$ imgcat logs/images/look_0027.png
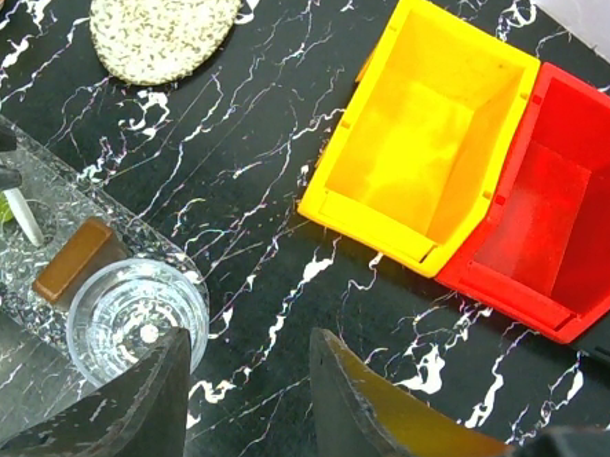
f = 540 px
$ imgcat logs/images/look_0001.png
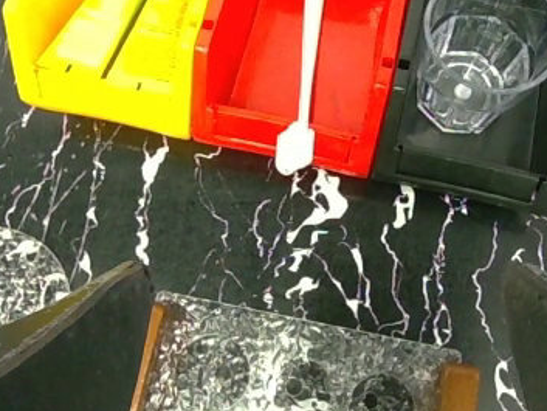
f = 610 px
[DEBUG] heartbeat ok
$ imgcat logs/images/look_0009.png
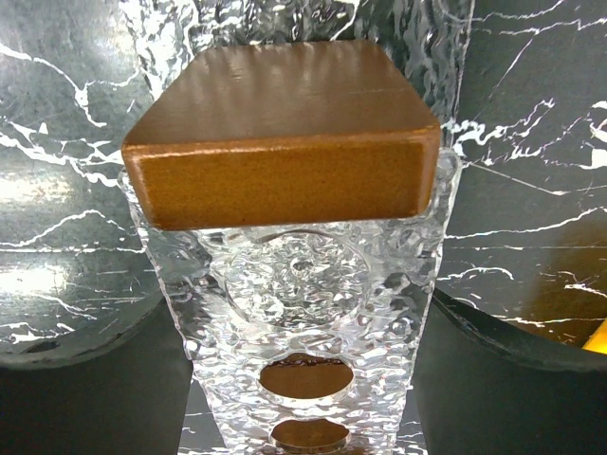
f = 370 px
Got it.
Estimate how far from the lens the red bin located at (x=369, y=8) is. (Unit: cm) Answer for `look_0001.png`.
45.3
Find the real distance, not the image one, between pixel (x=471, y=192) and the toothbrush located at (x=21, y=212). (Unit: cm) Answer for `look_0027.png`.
30.9
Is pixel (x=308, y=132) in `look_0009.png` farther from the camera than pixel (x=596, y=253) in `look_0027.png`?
no
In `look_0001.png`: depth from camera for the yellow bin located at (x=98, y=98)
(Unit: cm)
41.3
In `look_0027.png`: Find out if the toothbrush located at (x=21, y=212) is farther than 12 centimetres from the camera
yes
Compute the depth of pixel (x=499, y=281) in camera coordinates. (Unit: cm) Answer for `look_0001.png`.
39.7
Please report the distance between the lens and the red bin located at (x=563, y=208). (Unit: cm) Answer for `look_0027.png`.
50.1
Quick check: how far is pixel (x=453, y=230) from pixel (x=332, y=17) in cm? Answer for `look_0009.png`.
11.0
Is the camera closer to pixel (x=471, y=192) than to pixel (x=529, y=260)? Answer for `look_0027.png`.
yes
